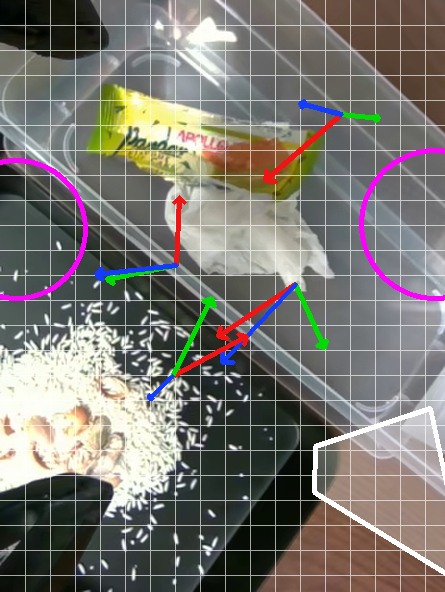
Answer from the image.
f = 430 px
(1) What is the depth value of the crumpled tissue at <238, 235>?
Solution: The crumpled tissue at <238, 235> sits about 254 millimeters away.
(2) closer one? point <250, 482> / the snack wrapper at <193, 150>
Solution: Going with the snack wrapper at <193, 150>.
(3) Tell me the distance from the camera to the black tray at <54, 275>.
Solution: Depth: 259 millimeters.
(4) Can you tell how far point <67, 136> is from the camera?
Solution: The camera is 259 millimeters from point <67, 136>.
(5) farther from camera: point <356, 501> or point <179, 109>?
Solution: Point <356, 501> is the farther one.
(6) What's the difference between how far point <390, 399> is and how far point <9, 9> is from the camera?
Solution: Around 225 millimeters, I think.
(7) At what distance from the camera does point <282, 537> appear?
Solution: 252 millimeters or so.
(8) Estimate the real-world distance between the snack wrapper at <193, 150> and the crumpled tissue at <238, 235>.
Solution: They're about 56 millimeters apart.
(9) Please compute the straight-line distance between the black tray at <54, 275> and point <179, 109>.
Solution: About 125 millimeters.
